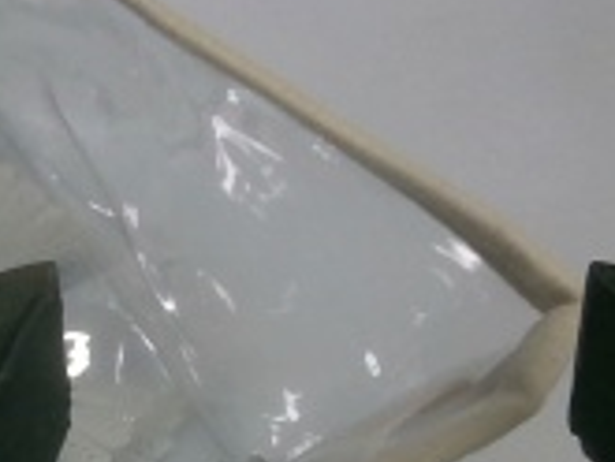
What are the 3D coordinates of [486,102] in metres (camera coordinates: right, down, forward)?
(0.095, -0.069, 0.447)

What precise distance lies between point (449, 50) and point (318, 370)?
0.21 meters

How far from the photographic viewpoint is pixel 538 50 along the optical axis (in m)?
0.48

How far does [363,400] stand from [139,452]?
0.322 feet

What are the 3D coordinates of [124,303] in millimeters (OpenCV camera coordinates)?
(-72, 29, 312)

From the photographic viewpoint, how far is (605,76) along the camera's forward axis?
19.59 inches

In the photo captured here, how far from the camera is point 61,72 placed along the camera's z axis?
345mm

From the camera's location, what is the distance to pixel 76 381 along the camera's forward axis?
29.1 cm

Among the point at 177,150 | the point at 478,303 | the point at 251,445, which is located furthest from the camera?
the point at 478,303

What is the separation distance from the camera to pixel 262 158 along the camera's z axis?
0.37m

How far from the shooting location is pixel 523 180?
433mm

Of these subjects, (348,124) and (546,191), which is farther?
(546,191)

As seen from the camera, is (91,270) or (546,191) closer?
(91,270)

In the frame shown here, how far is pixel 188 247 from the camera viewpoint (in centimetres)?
33.3

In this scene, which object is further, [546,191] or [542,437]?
[546,191]

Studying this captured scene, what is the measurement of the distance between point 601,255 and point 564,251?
23 millimetres

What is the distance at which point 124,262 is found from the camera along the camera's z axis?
0.32 meters

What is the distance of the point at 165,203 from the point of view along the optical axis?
1.110 feet

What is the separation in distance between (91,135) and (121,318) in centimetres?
8.1

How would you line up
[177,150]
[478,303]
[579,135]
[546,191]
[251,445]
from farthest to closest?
[579,135]
[546,191]
[478,303]
[177,150]
[251,445]

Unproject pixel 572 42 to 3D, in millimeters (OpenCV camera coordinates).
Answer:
(156, -111, 499)

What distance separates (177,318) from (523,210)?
0.20 meters

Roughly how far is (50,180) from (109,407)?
96 millimetres
